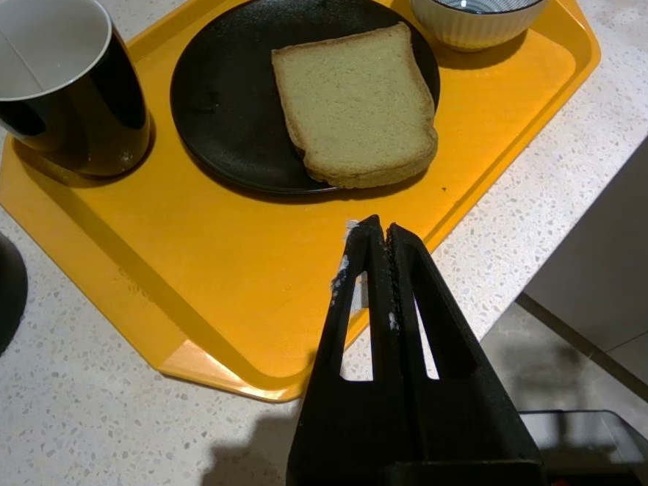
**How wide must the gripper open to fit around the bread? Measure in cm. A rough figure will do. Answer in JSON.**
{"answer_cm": 11}

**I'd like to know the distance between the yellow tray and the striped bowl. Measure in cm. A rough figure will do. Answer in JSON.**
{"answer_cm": 26}

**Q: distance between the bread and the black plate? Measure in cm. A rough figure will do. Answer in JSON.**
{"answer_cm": 11}

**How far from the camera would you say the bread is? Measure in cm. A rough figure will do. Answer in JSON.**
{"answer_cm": 35}

